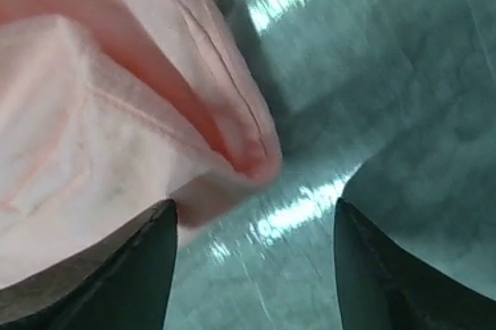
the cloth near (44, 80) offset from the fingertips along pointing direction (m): 0.03
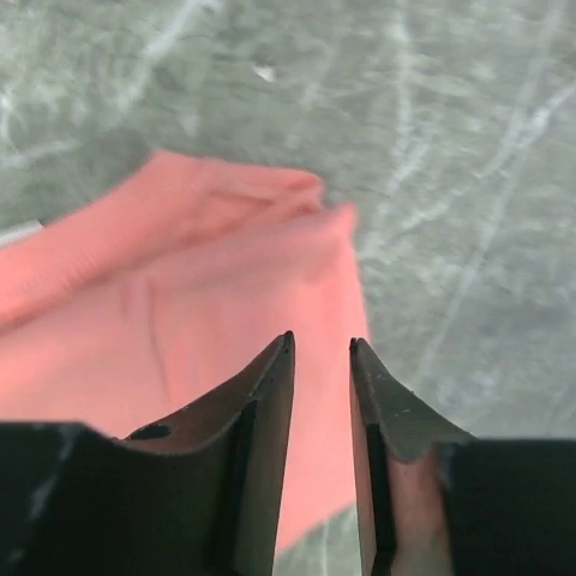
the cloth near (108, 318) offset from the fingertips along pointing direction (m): 0.04
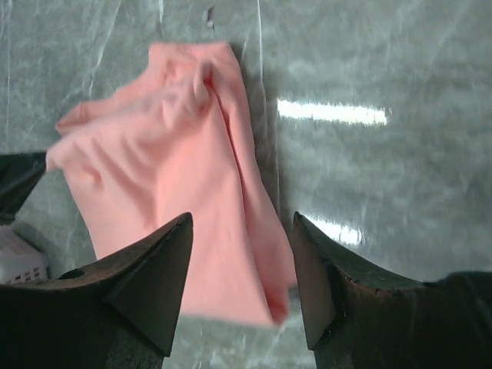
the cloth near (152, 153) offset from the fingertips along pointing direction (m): 0.10
